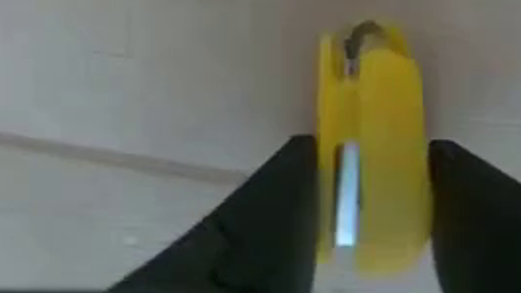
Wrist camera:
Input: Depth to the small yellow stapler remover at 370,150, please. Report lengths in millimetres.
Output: 97 millimetres or so.
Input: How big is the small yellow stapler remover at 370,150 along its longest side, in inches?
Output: Maybe 1.6 inches.
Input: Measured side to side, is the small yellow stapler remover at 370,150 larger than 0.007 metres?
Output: Yes.
